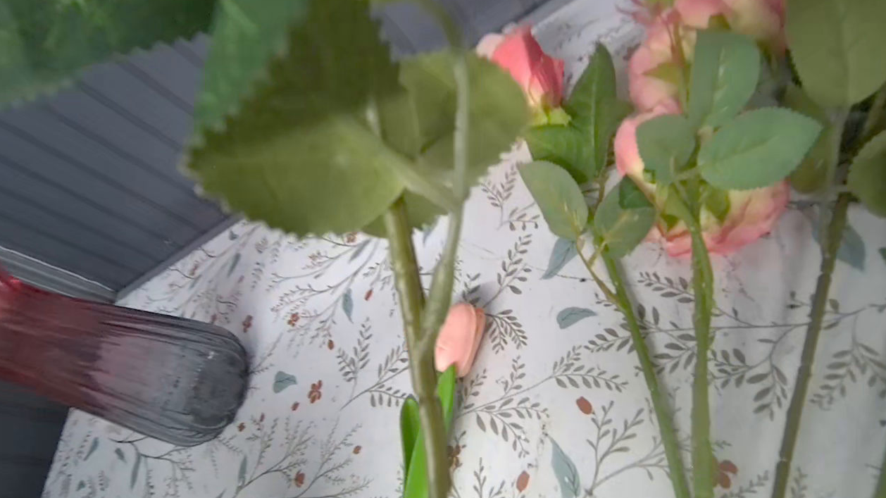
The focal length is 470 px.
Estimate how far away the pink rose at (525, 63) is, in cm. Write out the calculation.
Actual size ~ 5.9 cm
Opposite edges: (496, 33), (561, 100)
Size in the image = sqrt((561 - 496)**2 + (100 - 33)**2) = 93 px
Depth = focal length * actual size / size in the image = 470 * 5.9 / 93 = 29.8 cm
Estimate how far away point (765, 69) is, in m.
0.21
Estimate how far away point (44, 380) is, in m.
0.34
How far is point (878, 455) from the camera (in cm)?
17.8
